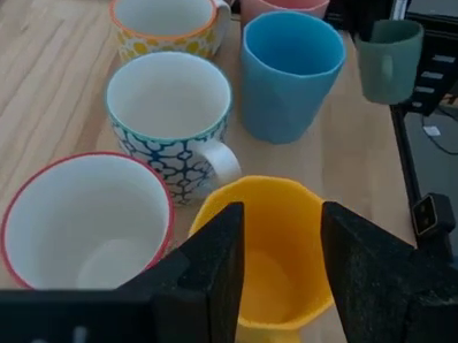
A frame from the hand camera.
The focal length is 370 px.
- Counting pixel columns from the left edge, does the red-rimmed white mug at pixel (101, 182) come before the middle column?
- Yes.
- Pushed sideways the long way to the frame's border, which border does the red-rimmed white mug at pixel (101, 182) hit, right or left?
- Right.
- Would a line sliding down from the top of the photo reach the patterned mug at pixel (167, 92) before the red-rimmed white mug at pixel (101, 182)?
- Yes.
